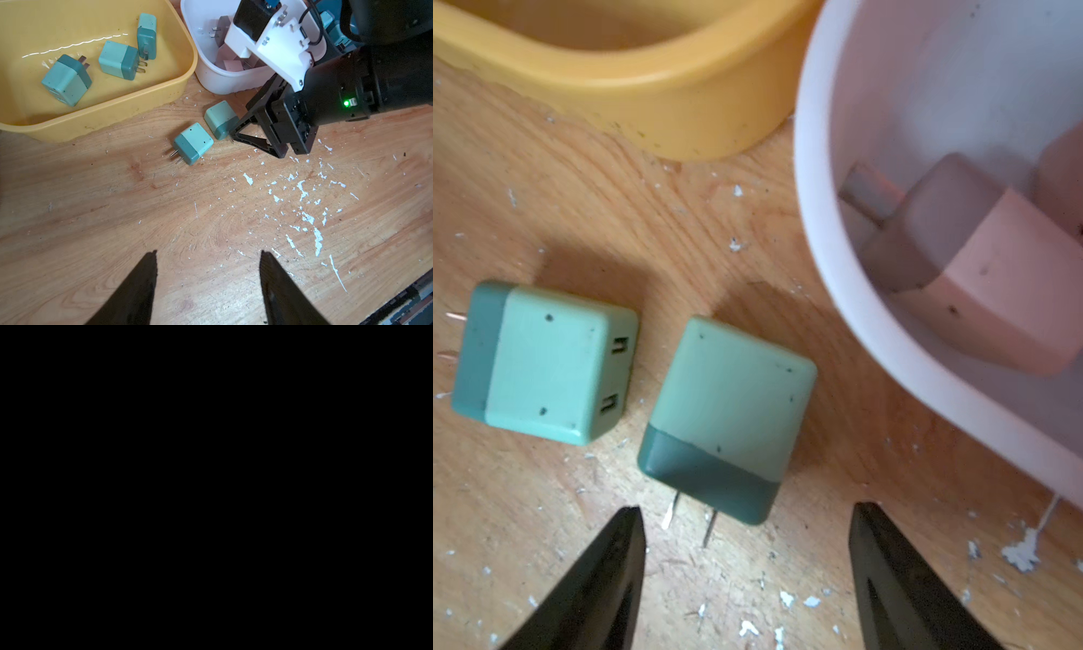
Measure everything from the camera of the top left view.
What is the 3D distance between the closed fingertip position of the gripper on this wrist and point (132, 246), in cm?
16.6

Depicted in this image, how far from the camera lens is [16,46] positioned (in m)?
0.223

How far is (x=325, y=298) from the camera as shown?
0.901ft

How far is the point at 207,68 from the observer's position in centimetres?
25.7

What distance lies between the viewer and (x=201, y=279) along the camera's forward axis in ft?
0.770

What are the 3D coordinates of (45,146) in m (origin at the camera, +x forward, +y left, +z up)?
(0.221, 0.222, 0.019)

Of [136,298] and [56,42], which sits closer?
[136,298]

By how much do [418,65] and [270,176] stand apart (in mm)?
199

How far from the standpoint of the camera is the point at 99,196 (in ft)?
0.737

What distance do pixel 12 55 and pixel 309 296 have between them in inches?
20.09

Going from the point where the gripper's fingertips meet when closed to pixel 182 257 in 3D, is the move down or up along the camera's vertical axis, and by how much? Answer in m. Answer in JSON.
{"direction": "down", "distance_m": 0.066}

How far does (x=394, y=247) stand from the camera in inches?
13.13

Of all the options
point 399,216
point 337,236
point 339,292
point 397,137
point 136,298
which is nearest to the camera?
point 136,298

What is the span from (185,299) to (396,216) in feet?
1.287

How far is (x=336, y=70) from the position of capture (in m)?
0.167

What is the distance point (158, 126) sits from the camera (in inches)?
10.69

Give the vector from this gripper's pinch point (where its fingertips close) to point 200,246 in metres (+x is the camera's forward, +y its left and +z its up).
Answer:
(0.148, 0.017, -0.057)

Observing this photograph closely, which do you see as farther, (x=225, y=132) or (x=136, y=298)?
(x=225, y=132)

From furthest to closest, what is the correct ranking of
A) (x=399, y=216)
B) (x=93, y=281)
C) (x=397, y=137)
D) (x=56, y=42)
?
1. (x=397, y=137)
2. (x=399, y=216)
3. (x=56, y=42)
4. (x=93, y=281)

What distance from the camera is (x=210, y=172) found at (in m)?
0.276

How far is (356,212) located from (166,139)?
34.2 centimetres

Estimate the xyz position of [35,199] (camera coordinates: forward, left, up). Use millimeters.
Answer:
(204, 216, -41)

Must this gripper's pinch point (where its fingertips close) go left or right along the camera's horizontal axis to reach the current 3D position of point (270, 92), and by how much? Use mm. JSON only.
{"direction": "right", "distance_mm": 65}

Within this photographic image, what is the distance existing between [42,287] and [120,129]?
18.8 cm

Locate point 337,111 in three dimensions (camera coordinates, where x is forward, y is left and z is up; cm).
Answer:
(17.7, -11.3, 4.5)

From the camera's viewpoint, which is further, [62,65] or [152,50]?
[152,50]

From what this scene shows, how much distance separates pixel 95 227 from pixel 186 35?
0.266 metres
